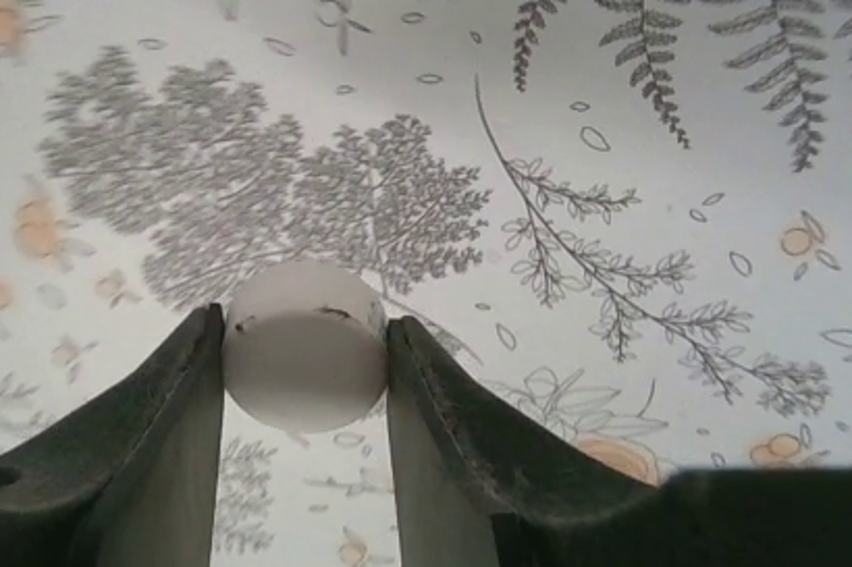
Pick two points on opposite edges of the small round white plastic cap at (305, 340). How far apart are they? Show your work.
Actual span ~ 3.1 cm
Edge pixels: (305, 262), (305, 433)
Span in pixels = 433 - 262 = 171 px
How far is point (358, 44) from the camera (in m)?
0.202
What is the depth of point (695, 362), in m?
0.222
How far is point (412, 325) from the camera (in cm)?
13.4
